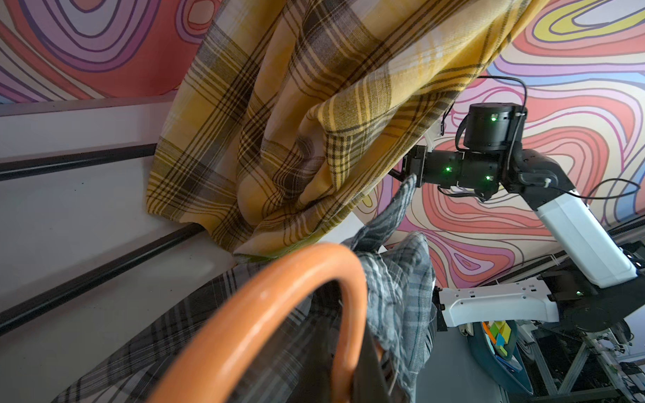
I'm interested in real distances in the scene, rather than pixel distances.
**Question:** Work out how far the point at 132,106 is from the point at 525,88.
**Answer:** 0.868 m

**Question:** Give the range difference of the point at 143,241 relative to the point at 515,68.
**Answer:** -0.201 m

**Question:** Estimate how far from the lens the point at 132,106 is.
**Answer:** 0.478 m

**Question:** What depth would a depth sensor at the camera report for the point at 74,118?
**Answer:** 0.395 m

